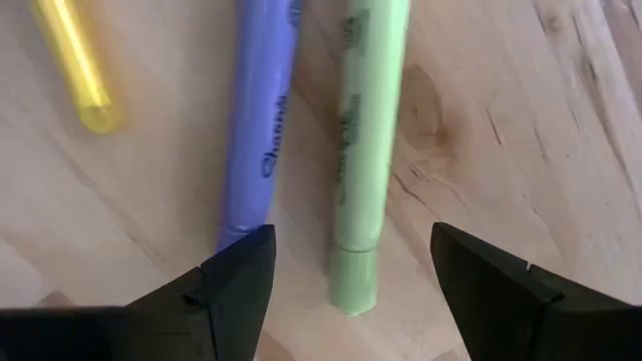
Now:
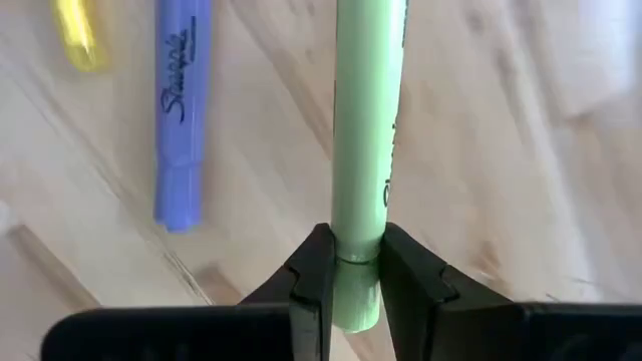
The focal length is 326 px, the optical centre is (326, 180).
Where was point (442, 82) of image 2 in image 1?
[511, 100]
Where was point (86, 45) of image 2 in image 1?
[101, 104]
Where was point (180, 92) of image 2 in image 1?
moved
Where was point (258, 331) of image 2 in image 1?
on the gripper
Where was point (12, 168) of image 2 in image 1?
[42, 238]
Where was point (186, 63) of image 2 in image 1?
moved
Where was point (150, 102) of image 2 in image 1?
[175, 156]
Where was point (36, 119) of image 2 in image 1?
[59, 186]
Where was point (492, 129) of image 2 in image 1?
[573, 149]
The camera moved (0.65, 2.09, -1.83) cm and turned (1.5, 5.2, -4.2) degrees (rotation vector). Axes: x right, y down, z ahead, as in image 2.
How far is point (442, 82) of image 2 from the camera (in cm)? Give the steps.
Match in image 1: (511, 100)
Lens distortion: small
With the camera's turn undone = (511, 100) rotated by (-1.5, -5.2, 4.2) degrees = (478, 124)
Parallax in y = 124 - 82 = 42 px
Pixels from centre = 124 - 180 = -56 px
Depth = (focal length * move down - pixels from centre * move ahead) / parallax = (326 * 2.09 - (-56) * (-1.83)) / 42 = (681.34 - 102.48) / 42 = 578.86 / 42 = 13.8 cm
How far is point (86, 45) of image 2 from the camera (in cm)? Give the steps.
Match in image 1: (101, 104)
Lens distortion: small
With the camera's turn undone = (101, 104) rotated by (-1.5, -5.2, 4.2) degrees = (63, 90)
Parallax in y = 90 - 45 = 45 px
Pixels from centre = 90 - 180 = -90 px
Depth = (focal length * move down - pixels from centre * move ahead) / parallax = (326 * 2.09 - (-90) * (-1.83)) / 45 = (681.34 - 164.7) / 45 = 516.64 / 45 = 11.5 cm
